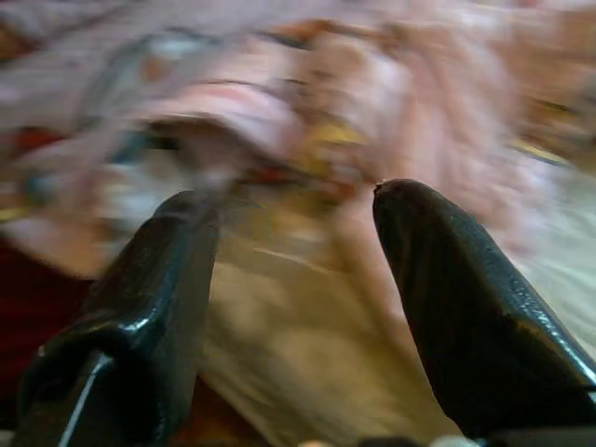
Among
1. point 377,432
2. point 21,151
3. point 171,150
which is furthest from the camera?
point 21,151

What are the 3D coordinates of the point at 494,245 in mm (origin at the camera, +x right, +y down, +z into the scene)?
(35, 4, 67)

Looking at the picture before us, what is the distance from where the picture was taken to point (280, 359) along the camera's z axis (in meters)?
0.249

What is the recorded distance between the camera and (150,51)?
1.221 feet

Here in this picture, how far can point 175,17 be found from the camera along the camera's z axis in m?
0.398

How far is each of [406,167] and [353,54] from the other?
0.101m

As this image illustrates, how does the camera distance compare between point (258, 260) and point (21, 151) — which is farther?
point (21, 151)

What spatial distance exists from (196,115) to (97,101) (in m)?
0.176

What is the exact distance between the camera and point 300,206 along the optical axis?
0.939ft

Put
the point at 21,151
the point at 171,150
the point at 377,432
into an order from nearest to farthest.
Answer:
the point at 377,432
the point at 171,150
the point at 21,151

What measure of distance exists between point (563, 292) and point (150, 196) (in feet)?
0.902

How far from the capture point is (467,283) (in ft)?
0.203

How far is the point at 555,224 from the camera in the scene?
244mm

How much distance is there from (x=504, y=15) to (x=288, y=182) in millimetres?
262

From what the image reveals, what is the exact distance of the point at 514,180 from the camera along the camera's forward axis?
26.3 cm

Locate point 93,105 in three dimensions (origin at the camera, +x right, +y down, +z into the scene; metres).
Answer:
(-0.191, -0.110, 0.352)

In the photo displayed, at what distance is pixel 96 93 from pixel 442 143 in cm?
31.1

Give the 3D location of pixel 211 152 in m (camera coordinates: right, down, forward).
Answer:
(-0.059, -0.049, 0.261)

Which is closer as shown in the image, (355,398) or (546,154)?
(355,398)

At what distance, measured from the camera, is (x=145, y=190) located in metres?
0.251

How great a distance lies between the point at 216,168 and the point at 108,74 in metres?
0.182

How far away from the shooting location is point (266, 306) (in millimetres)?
261
